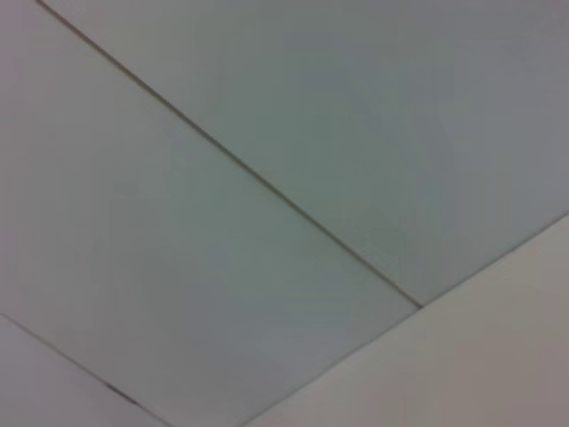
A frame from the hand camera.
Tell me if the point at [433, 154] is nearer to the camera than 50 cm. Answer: yes
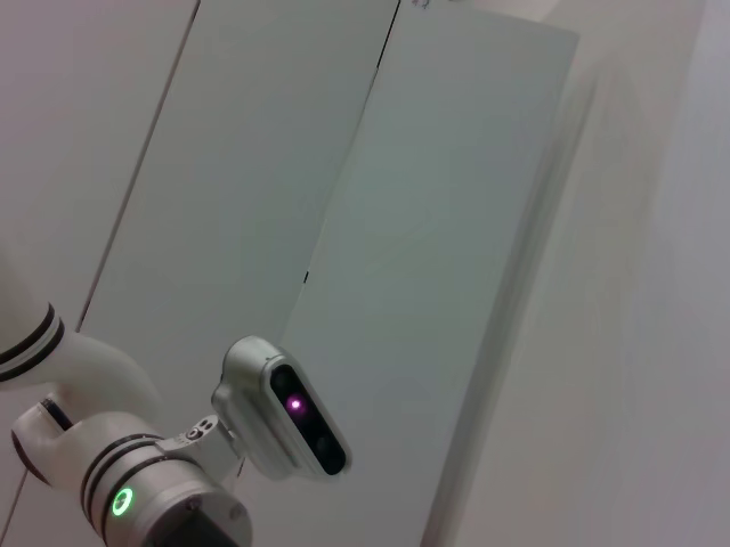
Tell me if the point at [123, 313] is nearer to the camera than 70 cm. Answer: no
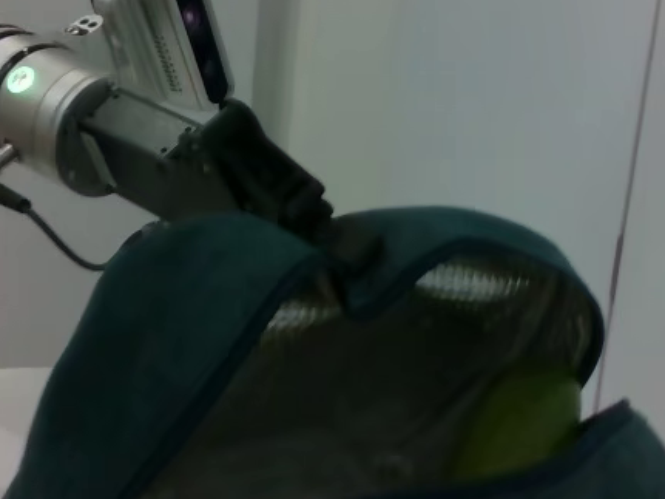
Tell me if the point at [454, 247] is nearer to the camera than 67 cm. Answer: yes
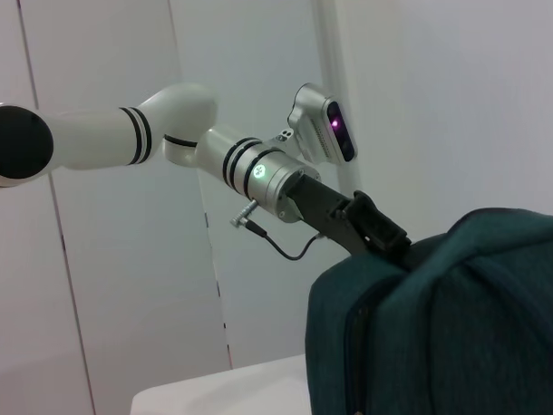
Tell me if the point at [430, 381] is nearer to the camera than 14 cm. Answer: no
